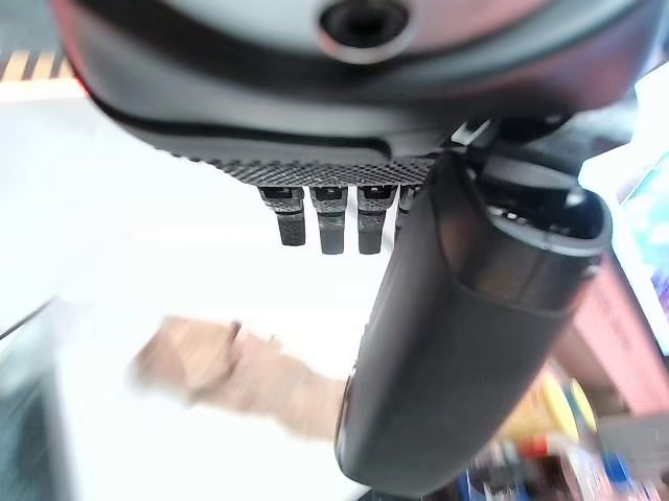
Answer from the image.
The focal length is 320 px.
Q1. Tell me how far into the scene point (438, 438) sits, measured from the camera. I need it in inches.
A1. 3.1 inches.

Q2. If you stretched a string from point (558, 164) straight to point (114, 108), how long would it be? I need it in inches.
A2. 3.0 inches.

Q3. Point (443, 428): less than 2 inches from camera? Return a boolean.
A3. False

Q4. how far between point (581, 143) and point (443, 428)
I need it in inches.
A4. 2.6 inches.

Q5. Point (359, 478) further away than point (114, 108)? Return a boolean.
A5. True

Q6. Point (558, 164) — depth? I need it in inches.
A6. 2.1 inches.

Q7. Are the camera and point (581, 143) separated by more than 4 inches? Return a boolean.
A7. False

